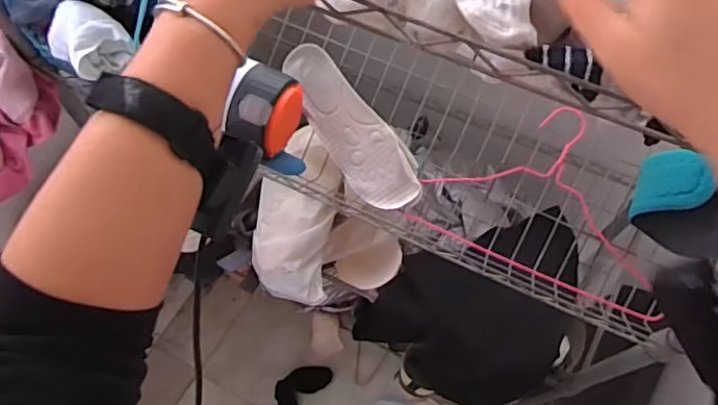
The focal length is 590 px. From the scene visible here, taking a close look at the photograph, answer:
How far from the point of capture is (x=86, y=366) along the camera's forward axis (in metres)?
0.294

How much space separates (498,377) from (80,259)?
74.8 cm

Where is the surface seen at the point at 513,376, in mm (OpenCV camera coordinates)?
(239, 271, 894)

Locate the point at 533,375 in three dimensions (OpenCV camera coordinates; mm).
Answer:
(268, 267, 887)

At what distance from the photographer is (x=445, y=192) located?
1.053 m

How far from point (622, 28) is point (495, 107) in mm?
462

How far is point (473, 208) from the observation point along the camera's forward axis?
1036mm

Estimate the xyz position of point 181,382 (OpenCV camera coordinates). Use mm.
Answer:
(-473, 482, 1537)

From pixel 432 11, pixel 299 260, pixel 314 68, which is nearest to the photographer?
pixel 432 11

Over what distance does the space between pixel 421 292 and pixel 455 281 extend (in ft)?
0.239

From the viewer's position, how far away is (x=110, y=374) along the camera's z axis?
0.306 metres

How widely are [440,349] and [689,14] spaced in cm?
73.1

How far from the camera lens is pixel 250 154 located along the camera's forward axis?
39.1 cm

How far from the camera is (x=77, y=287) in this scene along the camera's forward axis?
29.0 cm

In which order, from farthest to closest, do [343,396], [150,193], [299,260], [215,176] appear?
[343,396], [299,260], [215,176], [150,193]

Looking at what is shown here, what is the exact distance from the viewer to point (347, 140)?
785mm

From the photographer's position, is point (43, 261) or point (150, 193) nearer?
point (43, 261)

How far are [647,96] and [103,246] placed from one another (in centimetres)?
28.8

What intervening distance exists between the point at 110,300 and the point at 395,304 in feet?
2.451

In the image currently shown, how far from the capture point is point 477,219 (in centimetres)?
103.7

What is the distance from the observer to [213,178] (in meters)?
0.365
